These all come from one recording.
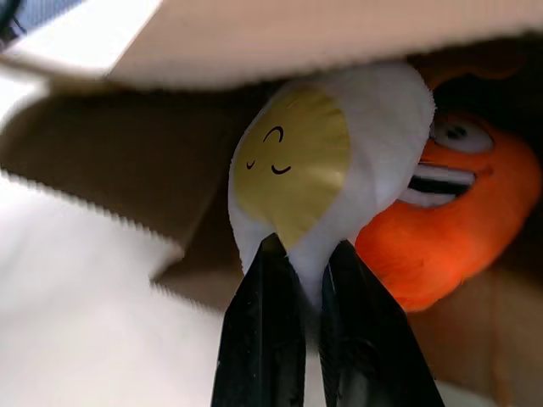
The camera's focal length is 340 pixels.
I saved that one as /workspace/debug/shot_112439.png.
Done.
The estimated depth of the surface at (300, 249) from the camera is 73 mm.
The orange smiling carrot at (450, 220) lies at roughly 123 mm from the camera.
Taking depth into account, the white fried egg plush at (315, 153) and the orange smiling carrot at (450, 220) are 72 mm apart.
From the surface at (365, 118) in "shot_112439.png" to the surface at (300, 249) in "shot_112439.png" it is 37 mm.
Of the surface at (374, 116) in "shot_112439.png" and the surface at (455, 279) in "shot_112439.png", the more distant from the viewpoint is the surface at (455, 279) in "shot_112439.png".
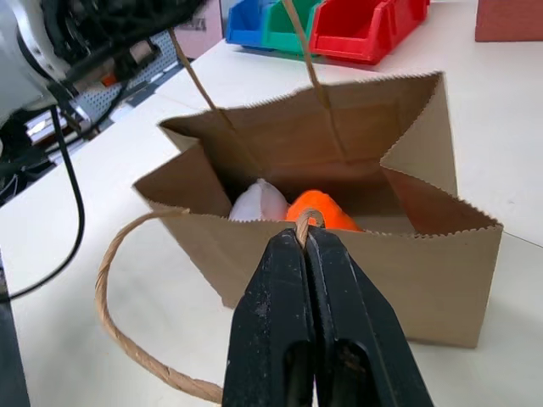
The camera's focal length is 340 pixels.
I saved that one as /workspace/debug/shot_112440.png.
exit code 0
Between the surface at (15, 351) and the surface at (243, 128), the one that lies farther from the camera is the surface at (15, 351).
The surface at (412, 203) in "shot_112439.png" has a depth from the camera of 126 mm.
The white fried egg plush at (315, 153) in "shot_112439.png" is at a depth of 82 mm.
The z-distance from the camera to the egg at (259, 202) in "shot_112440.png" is 287 mm.
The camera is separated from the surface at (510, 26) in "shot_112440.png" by 422 mm.
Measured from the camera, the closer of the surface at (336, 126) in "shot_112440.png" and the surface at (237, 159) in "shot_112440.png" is the surface at (336, 126) in "shot_112440.png".
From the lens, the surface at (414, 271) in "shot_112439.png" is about 119 mm away.
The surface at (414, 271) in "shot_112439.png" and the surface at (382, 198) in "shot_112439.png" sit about 51 mm from each other.
